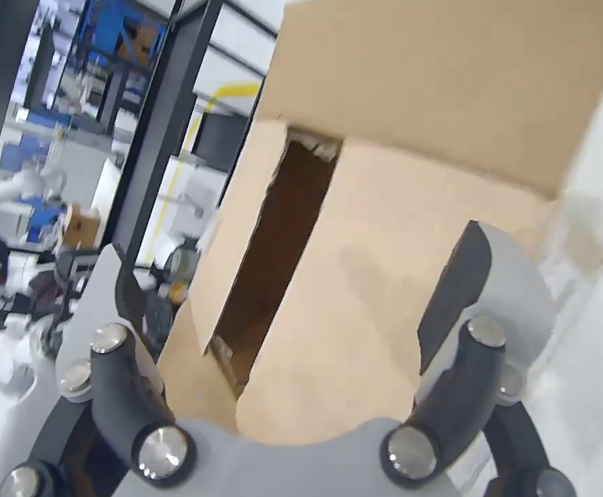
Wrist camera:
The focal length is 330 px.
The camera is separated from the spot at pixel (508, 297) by 8 centimeters.
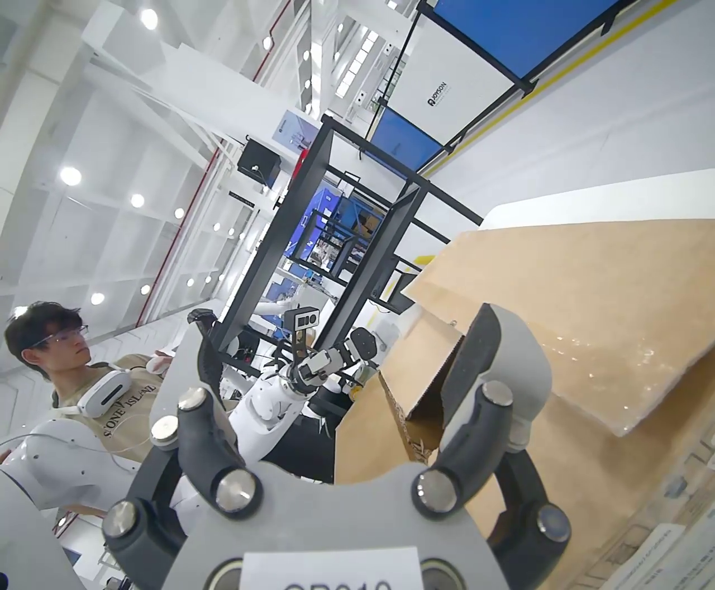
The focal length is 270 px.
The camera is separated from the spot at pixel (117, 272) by 504 centimeters.
